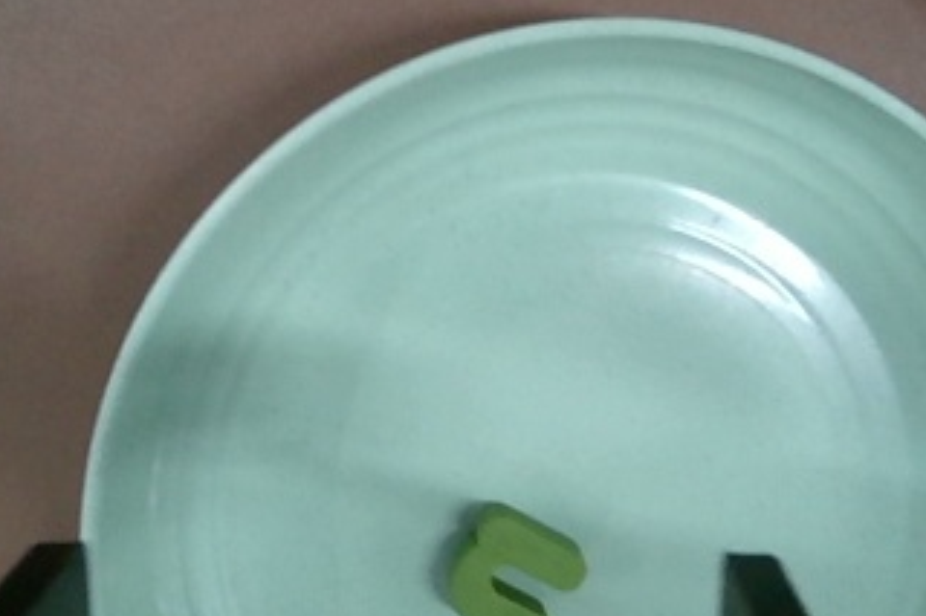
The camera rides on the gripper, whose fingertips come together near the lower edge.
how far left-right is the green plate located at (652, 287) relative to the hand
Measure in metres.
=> Right by 0.046 meters
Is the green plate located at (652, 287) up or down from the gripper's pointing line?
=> Up
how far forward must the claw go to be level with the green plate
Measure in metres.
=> About 0.068 meters
